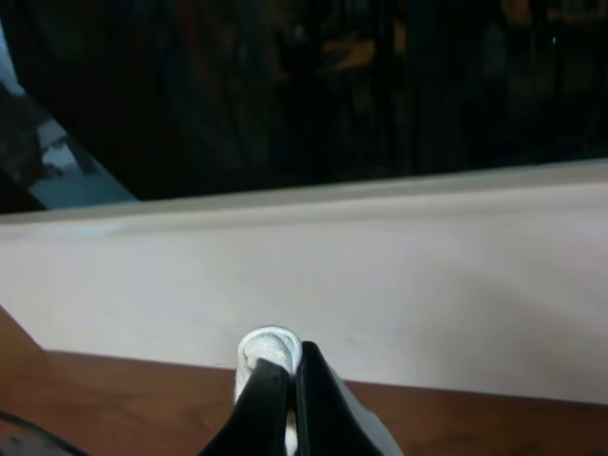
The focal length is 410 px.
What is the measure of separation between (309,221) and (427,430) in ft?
1.251

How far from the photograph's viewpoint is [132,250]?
2.227 ft

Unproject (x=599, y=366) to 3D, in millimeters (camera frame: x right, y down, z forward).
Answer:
(397, 186, 559)

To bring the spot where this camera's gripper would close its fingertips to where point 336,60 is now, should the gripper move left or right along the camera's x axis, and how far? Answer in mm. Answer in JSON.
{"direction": "right", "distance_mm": 39}

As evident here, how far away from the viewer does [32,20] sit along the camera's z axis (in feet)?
1.708

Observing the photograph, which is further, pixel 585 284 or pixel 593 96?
pixel 585 284

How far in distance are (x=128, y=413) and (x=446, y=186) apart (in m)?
0.737

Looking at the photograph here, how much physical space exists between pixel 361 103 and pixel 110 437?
75.6cm

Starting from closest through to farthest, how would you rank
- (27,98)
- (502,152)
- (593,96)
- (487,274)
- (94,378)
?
1. (593,96)
2. (502,152)
3. (487,274)
4. (27,98)
5. (94,378)

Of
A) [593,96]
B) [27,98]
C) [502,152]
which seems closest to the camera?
[593,96]

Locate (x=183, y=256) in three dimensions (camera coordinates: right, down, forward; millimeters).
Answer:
(-193, 45, 652)

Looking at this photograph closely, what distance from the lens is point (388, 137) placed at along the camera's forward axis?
0.497 meters

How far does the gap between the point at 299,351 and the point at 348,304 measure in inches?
21.16

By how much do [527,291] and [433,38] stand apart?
323 mm

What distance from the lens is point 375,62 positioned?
45.2 centimetres

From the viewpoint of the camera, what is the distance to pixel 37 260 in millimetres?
778

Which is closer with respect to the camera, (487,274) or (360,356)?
(487,274)

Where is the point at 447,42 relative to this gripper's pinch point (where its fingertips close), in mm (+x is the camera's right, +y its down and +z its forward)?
(150, -225, 328)

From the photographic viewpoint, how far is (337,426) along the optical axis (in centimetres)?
6.2

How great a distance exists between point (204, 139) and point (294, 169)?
13.2 cm

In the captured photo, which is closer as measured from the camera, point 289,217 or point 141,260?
point 289,217

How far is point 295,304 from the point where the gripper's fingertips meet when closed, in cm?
56.0

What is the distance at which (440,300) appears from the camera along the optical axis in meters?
0.564

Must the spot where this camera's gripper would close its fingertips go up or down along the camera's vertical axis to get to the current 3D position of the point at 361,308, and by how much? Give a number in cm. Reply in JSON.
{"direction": "down", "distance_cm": 8.5}

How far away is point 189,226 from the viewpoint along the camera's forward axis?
24.12 inches

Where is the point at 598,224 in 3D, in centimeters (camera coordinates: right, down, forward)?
(31.1, -0.3, 43.9)

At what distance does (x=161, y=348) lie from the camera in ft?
2.811
